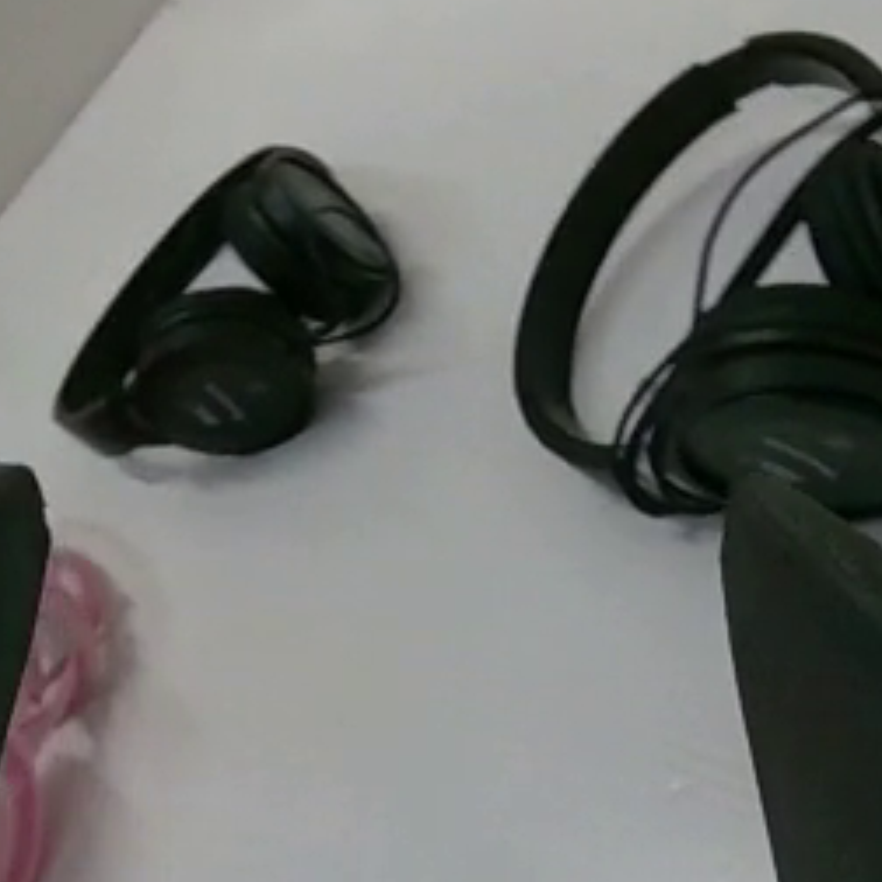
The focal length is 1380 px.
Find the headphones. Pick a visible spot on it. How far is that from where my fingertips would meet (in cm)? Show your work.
Where the fingertips would meet: at (375, 502), depth ≈ 14.9 cm
Headphones: at (183, 369), depth ≈ 49.4 cm
Ahead = object depth - fingertip depth = 49.4 - 14.9 = 34.5 cm
Right of the fingertips ≈ -8.2 cm
Down from the fingertips ≈ -0.4 cm
Total distance = √(ahead² + right² + down²) = √(34.5² + (-8.2)² + (-0.4)²) = 35.5 cm
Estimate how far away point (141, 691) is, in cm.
48.2
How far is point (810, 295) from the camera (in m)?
0.320
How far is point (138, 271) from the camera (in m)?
0.633
